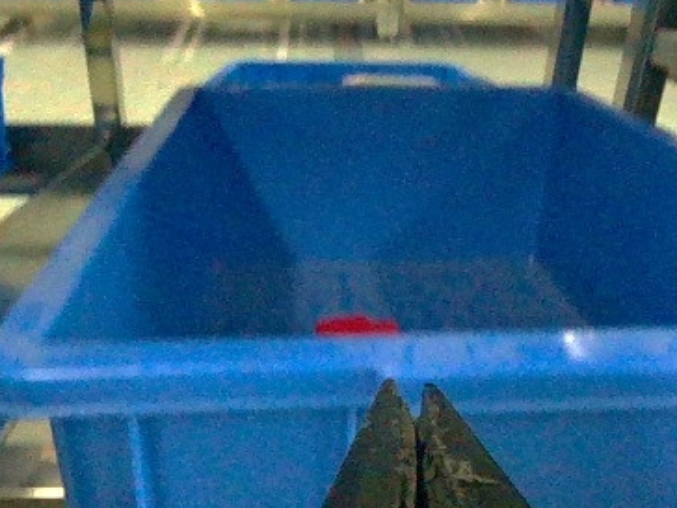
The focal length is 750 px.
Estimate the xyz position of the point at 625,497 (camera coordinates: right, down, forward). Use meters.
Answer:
(0.096, 0.082, 0.251)

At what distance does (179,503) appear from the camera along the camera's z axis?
0.785ft

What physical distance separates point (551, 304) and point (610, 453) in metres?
0.417

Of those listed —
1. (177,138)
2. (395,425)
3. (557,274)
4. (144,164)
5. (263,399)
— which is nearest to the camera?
(395,425)

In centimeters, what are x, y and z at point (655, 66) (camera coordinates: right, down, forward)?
(42.6, -25.3, 99.2)

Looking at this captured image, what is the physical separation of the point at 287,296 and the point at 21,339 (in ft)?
1.375

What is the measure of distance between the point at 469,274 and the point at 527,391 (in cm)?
48.0

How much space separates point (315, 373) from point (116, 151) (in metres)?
0.919

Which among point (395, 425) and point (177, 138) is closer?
point (395, 425)

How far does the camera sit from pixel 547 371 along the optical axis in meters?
0.217

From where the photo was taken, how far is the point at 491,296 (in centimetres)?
65.8

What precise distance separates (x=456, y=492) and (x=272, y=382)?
0.142 meters

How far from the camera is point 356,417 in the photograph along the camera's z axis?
0.226 metres

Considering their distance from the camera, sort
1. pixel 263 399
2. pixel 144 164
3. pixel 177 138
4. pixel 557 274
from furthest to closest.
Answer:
pixel 557 274 → pixel 177 138 → pixel 144 164 → pixel 263 399

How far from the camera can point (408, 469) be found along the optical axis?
0.081 m

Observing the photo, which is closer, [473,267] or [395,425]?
[395,425]

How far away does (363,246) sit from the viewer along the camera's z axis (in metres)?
0.708

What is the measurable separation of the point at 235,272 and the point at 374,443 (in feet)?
1.991

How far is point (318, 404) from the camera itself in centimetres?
21.9

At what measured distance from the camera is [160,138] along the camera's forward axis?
1.539ft

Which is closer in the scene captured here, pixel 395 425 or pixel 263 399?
pixel 395 425

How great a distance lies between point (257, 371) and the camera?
0.702 ft

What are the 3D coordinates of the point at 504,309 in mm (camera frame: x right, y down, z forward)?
(142, 48, 638)
